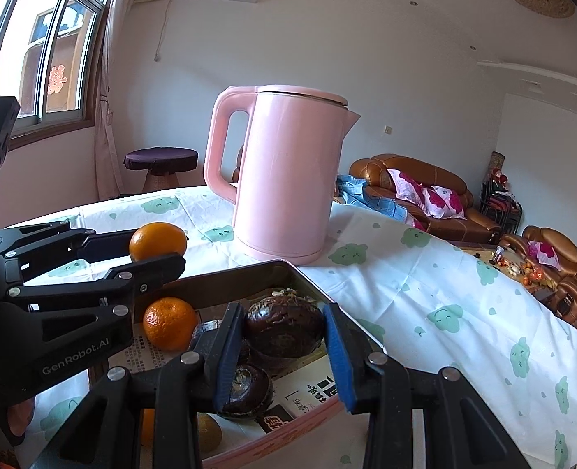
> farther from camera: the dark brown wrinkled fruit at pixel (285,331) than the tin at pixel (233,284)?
no
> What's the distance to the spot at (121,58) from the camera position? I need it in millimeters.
roughly 1524 millimeters
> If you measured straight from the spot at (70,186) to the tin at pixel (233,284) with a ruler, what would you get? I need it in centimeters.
roughly 200.0 centimeters
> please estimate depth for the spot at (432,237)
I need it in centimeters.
roughly 36.1 centimeters
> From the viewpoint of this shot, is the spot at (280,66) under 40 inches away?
no
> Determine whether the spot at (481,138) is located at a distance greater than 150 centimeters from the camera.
yes
